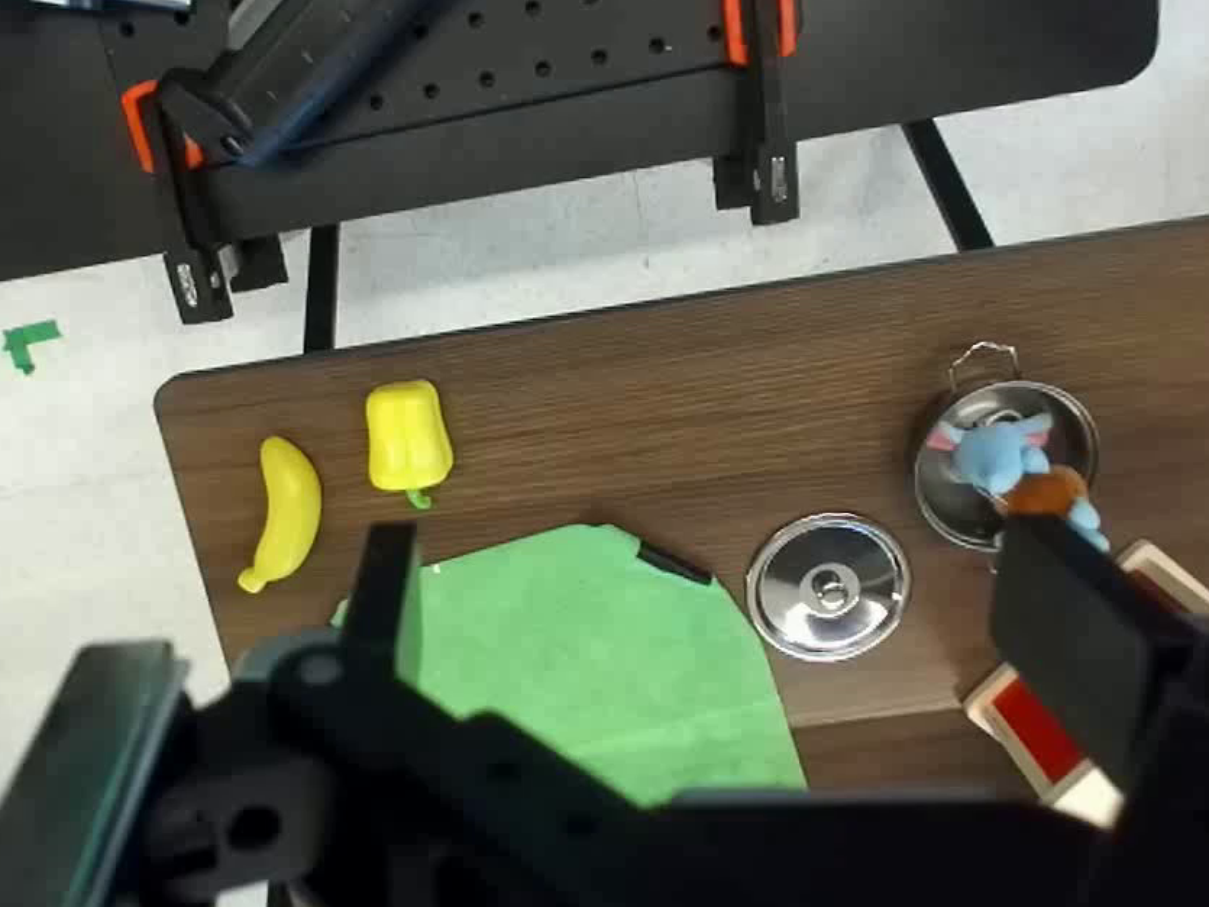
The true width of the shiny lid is 96 mm.
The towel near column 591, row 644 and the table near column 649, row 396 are 156 mm apart.
